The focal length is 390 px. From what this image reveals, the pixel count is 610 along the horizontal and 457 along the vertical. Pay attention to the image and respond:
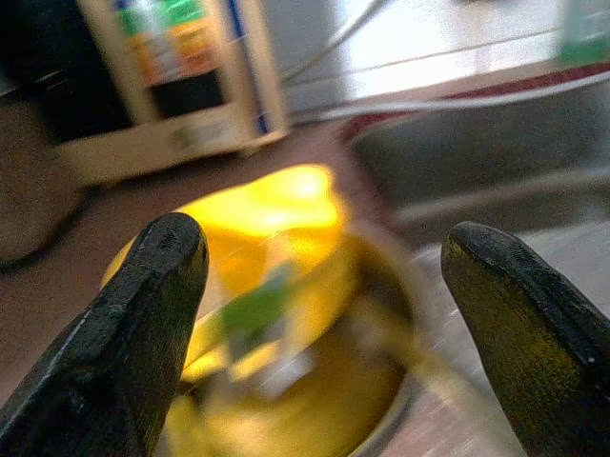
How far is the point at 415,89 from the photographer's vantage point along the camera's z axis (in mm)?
510

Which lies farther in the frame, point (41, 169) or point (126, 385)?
point (41, 169)

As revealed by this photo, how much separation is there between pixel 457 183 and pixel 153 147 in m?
0.367

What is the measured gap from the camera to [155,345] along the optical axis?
68 mm

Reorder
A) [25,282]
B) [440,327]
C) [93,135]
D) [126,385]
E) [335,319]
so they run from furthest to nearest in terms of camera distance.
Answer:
[93,135] → [25,282] → [335,319] → [440,327] → [126,385]

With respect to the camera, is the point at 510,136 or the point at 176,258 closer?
the point at 176,258

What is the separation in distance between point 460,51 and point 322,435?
0.518 m

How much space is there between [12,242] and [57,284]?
5.1cm

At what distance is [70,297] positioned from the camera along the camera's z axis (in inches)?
10.06

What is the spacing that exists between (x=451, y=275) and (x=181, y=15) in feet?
1.011

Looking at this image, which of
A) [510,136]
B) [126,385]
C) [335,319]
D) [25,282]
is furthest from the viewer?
[510,136]

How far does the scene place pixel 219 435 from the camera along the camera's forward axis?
0.470ft

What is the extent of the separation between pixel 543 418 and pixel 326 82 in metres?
0.490

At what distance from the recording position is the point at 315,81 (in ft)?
1.640

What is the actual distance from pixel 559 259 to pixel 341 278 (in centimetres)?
9.0

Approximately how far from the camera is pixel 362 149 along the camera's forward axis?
0.454 meters

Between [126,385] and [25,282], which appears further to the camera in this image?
[25,282]

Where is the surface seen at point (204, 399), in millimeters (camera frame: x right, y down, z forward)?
(-40, 67, 149)

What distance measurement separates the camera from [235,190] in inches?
8.85

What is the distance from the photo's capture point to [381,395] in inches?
5.55

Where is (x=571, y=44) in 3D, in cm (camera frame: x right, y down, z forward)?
(32.1, -22.3, 47.0)

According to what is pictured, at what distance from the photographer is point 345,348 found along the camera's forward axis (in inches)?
6.35

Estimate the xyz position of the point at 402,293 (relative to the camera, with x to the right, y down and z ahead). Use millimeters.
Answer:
(40, 29, 164)
